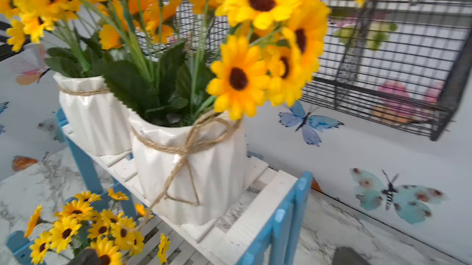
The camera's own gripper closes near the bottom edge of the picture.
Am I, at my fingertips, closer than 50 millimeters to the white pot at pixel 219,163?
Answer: No.
